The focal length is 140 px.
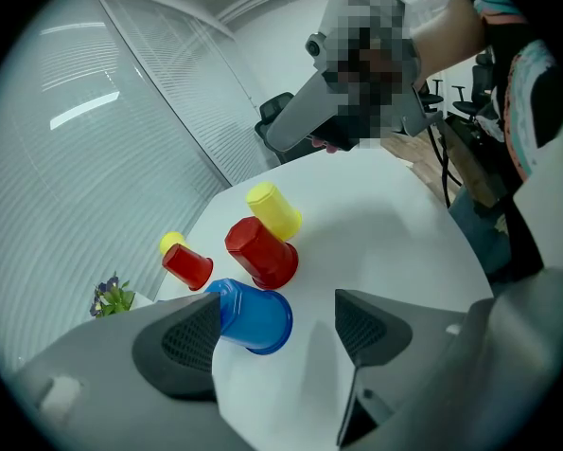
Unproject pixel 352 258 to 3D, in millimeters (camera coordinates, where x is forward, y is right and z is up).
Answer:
(152, 81, -38)

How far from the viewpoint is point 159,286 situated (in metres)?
0.32

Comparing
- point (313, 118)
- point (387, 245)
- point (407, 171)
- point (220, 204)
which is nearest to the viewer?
point (313, 118)

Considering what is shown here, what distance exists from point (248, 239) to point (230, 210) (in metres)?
0.28

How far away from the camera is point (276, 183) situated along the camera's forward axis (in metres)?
0.36

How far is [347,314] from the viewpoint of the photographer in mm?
68

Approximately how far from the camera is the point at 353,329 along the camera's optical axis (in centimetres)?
6.2

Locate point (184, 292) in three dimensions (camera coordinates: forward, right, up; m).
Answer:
(0.246, -0.200, -0.139)

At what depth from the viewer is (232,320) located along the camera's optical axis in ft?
0.30

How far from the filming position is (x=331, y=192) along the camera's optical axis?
24.1 centimetres

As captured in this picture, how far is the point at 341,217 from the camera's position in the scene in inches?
7.76

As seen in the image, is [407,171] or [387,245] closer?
[387,245]

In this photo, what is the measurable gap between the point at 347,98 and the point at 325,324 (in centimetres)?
18.7

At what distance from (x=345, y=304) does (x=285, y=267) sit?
3.91 inches

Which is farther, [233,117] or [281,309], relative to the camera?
[233,117]

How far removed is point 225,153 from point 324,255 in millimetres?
769

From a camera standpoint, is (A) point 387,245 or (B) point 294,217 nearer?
(A) point 387,245

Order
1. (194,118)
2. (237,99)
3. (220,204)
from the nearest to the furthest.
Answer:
(220,204), (194,118), (237,99)

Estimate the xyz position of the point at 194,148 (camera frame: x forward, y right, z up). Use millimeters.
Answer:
(516, -380, 335)

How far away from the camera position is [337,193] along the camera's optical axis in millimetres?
233

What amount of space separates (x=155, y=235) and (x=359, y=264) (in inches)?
19.84

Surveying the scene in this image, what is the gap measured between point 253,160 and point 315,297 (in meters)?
1.02

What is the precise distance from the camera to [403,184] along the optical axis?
6.94 inches
